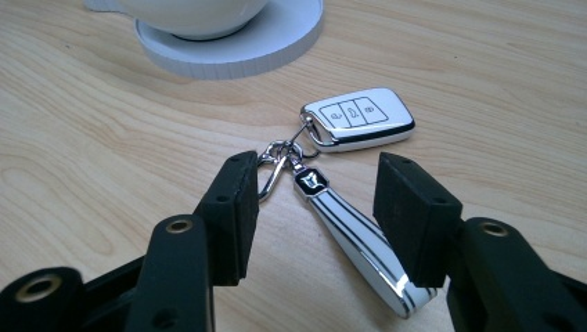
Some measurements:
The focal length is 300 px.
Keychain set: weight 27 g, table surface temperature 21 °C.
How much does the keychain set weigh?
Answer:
The keychain set weighs 27 g.
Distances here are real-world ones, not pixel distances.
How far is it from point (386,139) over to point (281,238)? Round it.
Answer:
9 centimeters
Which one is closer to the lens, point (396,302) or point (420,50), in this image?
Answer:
Point (396,302)
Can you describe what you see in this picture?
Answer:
A white car key with a metal ring and a striped strap lies on a light wooden table between my black gripper fingers, with a white rounded object on a round base behind it.
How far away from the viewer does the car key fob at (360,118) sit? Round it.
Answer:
19 centimeters
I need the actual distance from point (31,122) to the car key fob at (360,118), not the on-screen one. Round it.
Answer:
23 centimeters
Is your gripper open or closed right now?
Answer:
Open
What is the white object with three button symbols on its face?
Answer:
A car key fob
